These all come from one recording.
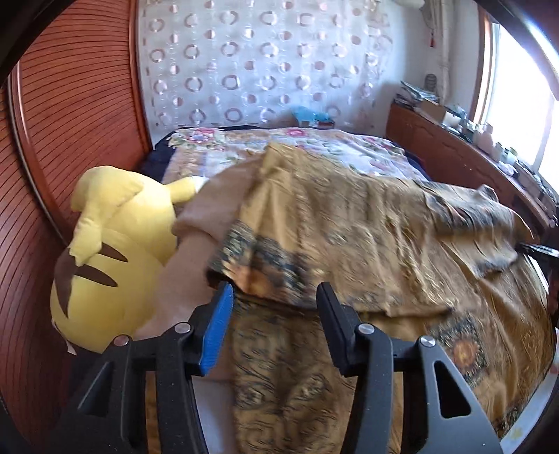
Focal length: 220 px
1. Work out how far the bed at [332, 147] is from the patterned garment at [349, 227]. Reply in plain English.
Measured in 3D, the distance from the bed at [332, 147] to the patterned garment at [349, 227] is 980 millimeters.
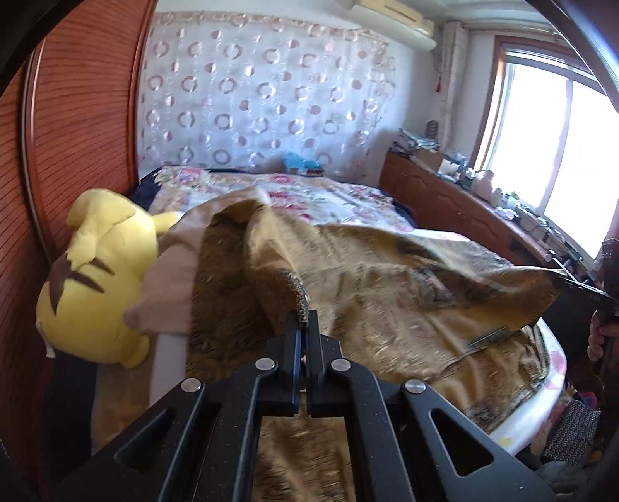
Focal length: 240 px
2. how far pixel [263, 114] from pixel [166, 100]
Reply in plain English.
From pixel [263, 114] to pixel [166, 100] it is 802 millimeters.
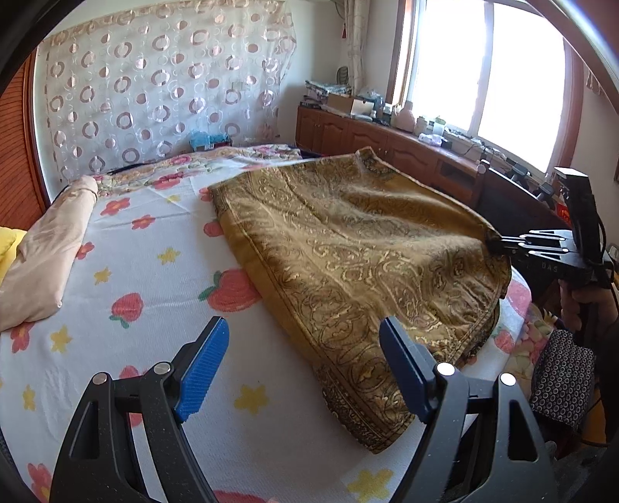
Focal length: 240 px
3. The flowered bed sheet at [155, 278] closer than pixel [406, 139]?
Yes.
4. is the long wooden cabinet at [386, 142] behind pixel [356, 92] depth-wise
No.
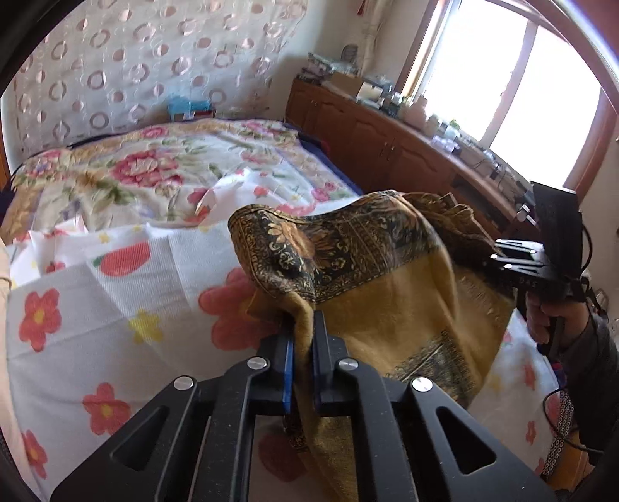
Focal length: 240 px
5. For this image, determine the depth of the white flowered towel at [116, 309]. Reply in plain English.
The white flowered towel at [116, 309] has a depth from the camera of 122 millimeters.
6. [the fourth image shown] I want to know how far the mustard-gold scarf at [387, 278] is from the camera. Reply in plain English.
The distance from the camera to the mustard-gold scarf at [387, 278] is 161 millimeters.
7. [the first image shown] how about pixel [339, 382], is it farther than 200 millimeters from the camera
No.
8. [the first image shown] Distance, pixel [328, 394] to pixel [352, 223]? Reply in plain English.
The segment joining pixel [328, 394] and pixel [352, 223] has a length of 155 millimeters.
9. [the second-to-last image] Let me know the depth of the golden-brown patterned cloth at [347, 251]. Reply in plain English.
The depth of the golden-brown patterned cloth at [347, 251] is 206 millimeters.
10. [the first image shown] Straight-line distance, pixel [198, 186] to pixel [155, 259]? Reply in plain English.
The estimated distance from pixel [155, 259] to pixel [198, 186] is 206 millimeters.
